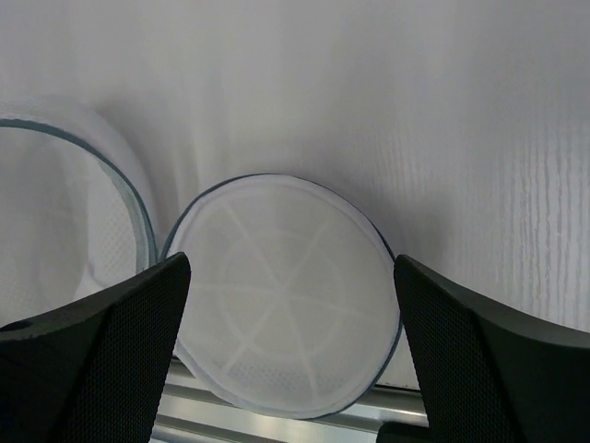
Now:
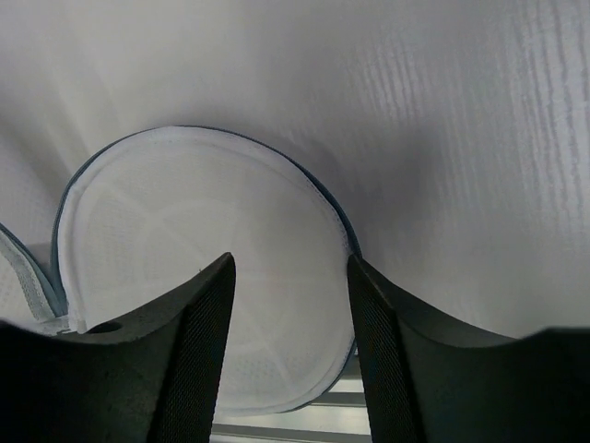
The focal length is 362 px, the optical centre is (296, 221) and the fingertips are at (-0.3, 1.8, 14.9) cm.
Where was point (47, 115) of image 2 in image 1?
[176, 152]
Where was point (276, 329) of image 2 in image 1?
[317, 347]
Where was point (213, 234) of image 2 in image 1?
[288, 260]
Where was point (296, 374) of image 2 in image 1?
[324, 388]
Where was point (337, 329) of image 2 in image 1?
[369, 357]
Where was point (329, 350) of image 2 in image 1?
[358, 373]
